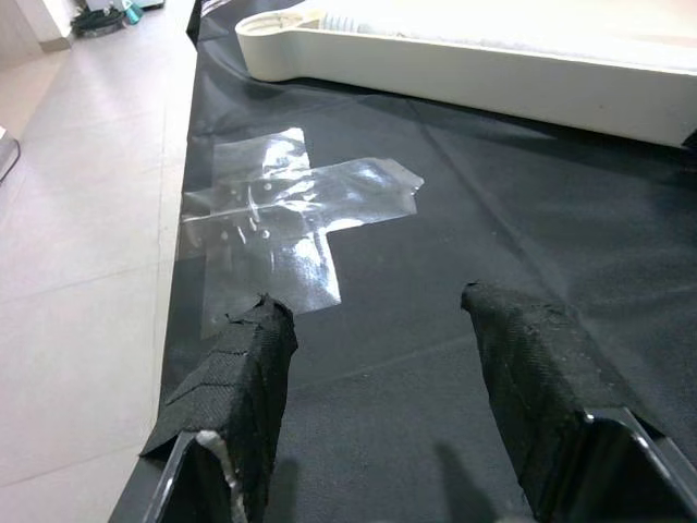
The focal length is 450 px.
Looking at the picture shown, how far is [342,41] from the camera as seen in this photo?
1.040ft

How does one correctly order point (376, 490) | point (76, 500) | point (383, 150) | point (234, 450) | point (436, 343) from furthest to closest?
1. point (76, 500)
2. point (383, 150)
3. point (436, 343)
4. point (376, 490)
5. point (234, 450)

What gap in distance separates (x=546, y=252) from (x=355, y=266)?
0.089 meters

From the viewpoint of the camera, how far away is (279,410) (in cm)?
9.1

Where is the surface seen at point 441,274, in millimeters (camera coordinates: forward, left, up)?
(204, -39, -5)

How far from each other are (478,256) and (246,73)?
0.977ft

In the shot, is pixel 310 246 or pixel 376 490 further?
pixel 310 246

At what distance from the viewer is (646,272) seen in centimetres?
19.2

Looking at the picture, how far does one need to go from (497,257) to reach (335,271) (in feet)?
0.248

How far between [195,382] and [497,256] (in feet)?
0.544

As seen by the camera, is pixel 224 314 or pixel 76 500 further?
pixel 76 500

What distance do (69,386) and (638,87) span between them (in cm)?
116.6

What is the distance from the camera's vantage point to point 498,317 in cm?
8.7

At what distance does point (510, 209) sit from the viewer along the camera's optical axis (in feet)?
0.757

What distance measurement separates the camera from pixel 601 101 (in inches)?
9.50

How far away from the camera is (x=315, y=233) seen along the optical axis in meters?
0.231

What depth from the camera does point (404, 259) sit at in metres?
0.212

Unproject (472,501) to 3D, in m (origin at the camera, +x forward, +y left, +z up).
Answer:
(0.137, -0.036, -0.073)

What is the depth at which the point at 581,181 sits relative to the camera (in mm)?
242

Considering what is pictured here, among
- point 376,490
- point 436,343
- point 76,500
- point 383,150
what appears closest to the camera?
point 376,490

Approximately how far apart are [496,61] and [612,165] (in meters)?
0.090

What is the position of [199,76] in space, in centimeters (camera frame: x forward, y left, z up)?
(41.0, 14.4, 17.4)
